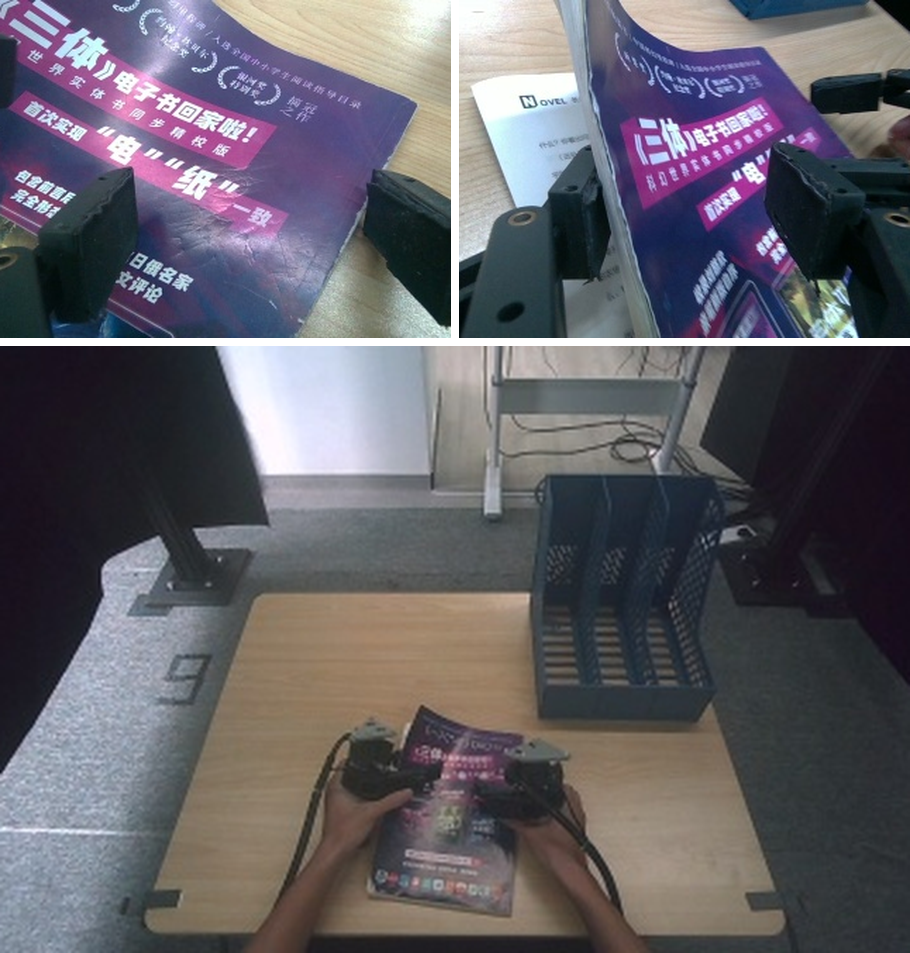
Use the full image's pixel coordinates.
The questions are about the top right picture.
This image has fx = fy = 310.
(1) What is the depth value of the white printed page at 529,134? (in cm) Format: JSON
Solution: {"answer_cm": 12.2}
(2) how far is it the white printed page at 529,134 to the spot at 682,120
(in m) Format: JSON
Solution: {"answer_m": 0.067}
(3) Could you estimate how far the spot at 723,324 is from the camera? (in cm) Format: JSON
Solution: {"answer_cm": 10.3}
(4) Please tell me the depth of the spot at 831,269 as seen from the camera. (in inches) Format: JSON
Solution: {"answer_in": 3.1}
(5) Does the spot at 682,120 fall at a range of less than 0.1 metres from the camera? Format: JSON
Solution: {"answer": false}
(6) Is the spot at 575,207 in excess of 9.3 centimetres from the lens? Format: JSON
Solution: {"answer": false}
